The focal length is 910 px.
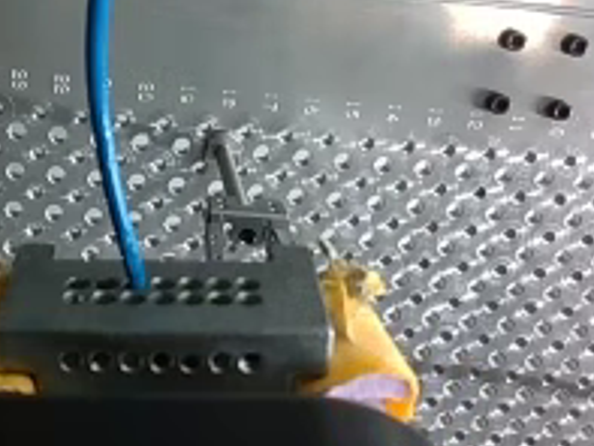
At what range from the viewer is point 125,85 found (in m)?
0.445

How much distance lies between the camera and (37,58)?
434 mm

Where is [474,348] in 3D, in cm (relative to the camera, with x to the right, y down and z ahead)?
(9.7, 6.9, 51.7)

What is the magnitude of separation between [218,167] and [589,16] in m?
0.191

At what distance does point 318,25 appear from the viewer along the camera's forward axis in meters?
0.450

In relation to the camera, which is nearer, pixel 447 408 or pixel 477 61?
pixel 477 61

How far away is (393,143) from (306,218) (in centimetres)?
5.8

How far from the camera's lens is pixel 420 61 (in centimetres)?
46.2

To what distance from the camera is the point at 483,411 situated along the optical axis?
0.531 metres

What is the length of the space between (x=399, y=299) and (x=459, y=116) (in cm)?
10.2

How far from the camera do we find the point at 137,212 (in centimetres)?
46.5

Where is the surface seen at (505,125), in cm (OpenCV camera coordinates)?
(10.3, -4.9, 47.8)

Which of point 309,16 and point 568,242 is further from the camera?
point 568,242

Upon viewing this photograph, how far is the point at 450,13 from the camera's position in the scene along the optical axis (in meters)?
0.457

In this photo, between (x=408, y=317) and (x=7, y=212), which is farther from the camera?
(x=408, y=317)

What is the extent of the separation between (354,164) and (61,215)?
153 millimetres

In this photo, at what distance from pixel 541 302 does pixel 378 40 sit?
6.71 inches

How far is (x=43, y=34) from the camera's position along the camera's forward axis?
0.431m

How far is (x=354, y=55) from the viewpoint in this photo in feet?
1.498

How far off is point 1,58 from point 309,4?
15.1cm

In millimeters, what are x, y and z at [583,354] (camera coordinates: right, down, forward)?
(156, 73, 527)
